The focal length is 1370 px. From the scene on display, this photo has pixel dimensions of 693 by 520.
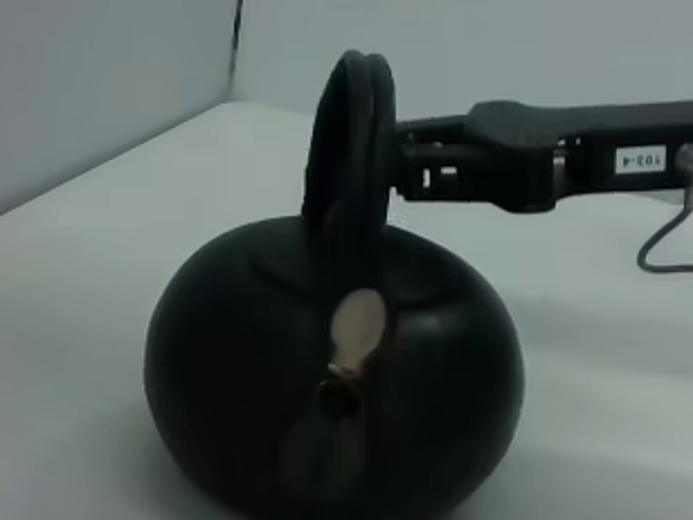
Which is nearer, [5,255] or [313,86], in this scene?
[5,255]

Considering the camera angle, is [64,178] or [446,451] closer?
[446,451]

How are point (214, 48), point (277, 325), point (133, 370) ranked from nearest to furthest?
point (277, 325) → point (133, 370) → point (214, 48)

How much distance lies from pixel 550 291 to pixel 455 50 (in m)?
0.22

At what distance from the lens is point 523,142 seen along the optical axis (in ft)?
1.53

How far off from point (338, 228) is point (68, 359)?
166 mm

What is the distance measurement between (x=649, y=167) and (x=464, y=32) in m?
0.38

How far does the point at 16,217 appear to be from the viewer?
67.1 centimetres

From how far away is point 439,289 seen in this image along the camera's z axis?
1.431ft

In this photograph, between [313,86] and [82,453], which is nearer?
[82,453]

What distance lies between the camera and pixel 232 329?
1.383 ft

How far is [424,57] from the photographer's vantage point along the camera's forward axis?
33.55 inches

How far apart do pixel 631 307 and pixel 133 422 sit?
27.8 centimetres

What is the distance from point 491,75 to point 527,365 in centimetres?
28.8

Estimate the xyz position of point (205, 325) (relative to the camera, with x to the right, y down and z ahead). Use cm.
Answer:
(-4.4, 2.1, 42.9)

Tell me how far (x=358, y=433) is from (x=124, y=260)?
0.27m

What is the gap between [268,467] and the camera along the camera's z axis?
1.378 feet

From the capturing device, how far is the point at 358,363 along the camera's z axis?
40.5 cm

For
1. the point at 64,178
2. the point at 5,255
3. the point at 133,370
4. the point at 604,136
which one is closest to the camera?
the point at 604,136

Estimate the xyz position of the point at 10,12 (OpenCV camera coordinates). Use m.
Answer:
(-0.156, -0.115, 0.632)

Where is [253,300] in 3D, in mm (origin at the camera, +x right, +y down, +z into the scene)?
(-29, 13, 423)

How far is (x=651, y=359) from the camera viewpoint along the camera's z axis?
2.061 feet

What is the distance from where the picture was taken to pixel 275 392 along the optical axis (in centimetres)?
41.1
